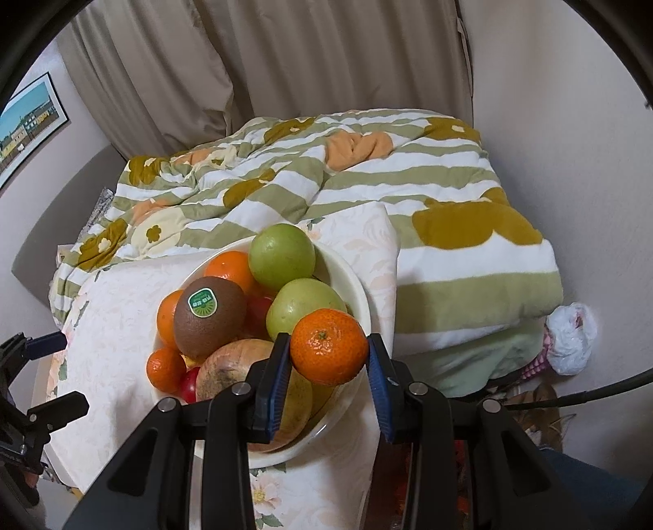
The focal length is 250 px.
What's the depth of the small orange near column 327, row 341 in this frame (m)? 0.101 meters
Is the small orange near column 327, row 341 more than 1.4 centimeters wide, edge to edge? Yes
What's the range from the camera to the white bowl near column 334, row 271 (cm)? 19.8 centimeters
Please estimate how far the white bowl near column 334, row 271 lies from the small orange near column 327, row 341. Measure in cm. 10.1 centimeters
